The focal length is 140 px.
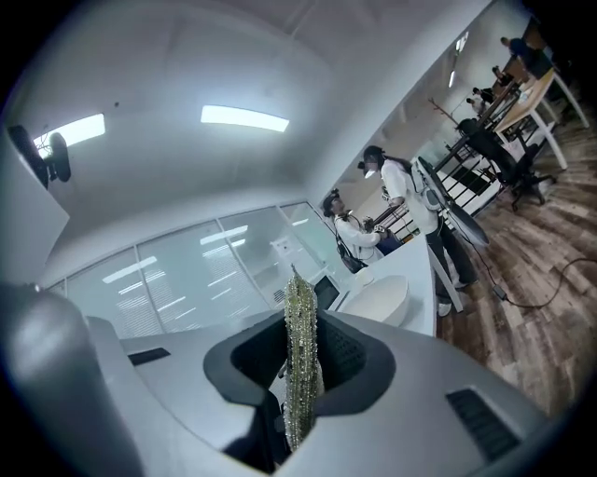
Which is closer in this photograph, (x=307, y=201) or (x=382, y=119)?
(x=382, y=119)

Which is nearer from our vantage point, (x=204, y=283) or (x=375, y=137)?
(x=204, y=283)

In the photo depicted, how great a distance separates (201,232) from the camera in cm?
161.3

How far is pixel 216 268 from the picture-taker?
1.478m

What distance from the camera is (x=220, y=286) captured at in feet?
4.553

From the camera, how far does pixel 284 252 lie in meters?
2.095

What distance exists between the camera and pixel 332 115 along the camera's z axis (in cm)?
232.8

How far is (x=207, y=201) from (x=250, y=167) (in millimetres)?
1029

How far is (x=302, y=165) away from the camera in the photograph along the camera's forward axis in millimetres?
3125

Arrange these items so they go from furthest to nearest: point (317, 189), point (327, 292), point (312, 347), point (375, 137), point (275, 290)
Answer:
point (317, 189) > point (375, 137) > point (275, 290) > point (327, 292) > point (312, 347)

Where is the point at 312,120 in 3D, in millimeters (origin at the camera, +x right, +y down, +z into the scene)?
(222, -2399, 2365)

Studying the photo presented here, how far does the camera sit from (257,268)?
1.737 m

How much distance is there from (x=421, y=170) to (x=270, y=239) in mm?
1942

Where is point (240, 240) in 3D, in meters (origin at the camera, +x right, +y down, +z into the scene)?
(-0.827, 0.024, 1.837)

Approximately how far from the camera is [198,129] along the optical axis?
1.338 metres

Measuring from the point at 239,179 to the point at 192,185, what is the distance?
0.822m

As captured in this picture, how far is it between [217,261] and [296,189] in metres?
2.315
